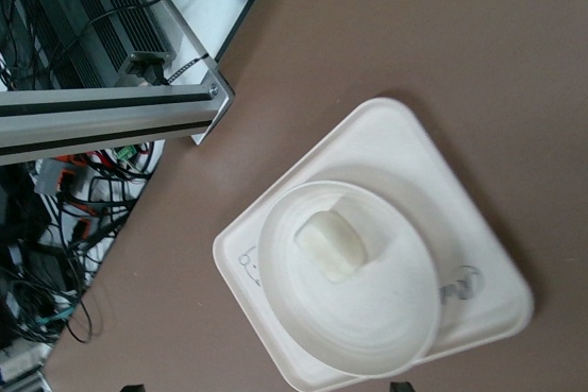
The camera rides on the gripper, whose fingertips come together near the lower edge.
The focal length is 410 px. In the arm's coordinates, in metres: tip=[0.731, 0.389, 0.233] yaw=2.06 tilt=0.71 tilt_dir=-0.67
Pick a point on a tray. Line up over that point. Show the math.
Tray: pixel (473, 260)
Going straight down, the gripper lands at: (456, 231)
Gap right in the image ≈ 0.016 m
Gap up in the image ≈ -0.022 m
Image right, in the arm's axes = (cos(yaw), sin(yaw)) = (cos(2.06), sin(2.06)) = (-0.470, 0.883)
Image up, in the arm's axes = (-sin(yaw), cos(yaw)) = (-0.883, -0.470)
Move = gap right · image right + gap up · image up = 0.016 · (-0.470, 0.883) + (-0.022) · (-0.883, -0.470) = (0.012, 0.024) m
Goal = tip + move = (0.731, 0.389) + (0.012, 0.024) = (0.743, 0.413) m
Distance to move = √(0.012² + 0.024²) = 0.027 m
Lined up before moving (within 0.02 m)? 0.027 ≥ 0.02, so no
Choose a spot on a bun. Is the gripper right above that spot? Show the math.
Bun: pixel (330, 246)
Going straight down, the gripper lands at: (456, 231)
Gap right in the image ≈ -0.106 m
Gap up in the image ≈ -0.033 m
Image right, in the arm's axes = (cos(yaw), sin(yaw)) = (cos(2.06), sin(2.06)) = (-0.470, 0.883)
Image up, in the arm's axes = (-sin(yaw), cos(yaw)) = (-0.883, -0.470)
Move = gap right · image right + gap up · image up = -0.106 · (-0.470, 0.883) + (-0.033) · (-0.883, -0.470) = (0.079, -0.078) m
Goal = tip + move = (0.731, 0.389) + (0.079, -0.078) = (0.810, 0.311) m
Distance to move = √(0.079² + (-0.078)²) = 0.111 m
Lined up (within 0.02 m)? 0.111 ≥ 0.02, so no
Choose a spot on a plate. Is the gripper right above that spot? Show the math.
Plate: pixel (380, 325)
Going straight down, the gripper lands at: (456, 231)
Gap right in the image ≈ -0.057 m
Gap up in the image ≈ -0.110 m
Image right, in the arm's axes = (cos(yaw), sin(yaw)) = (cos(2.06), sin(2.06)) = (-0.470, 0.883)
Image up, in the arm's axes = (-sin(yaw), cos(yaw)) = (-0.883, -0.470)
Move = gap right · image right + gap up · image up = -0.057 · (-0.470, 0.883) + (-0.110) · (-0.883, -0.470) = (0.124, 0.001) m
Goal = tip + move = (0.731, 0.389) + (0.124, 0.001) = (0.855, 0.390) m
Distance to move = √(0.124² + 0.001²) = 0.124 m
Lined up (within 0.02 m)? 0.124 ≥ 0.02, so no
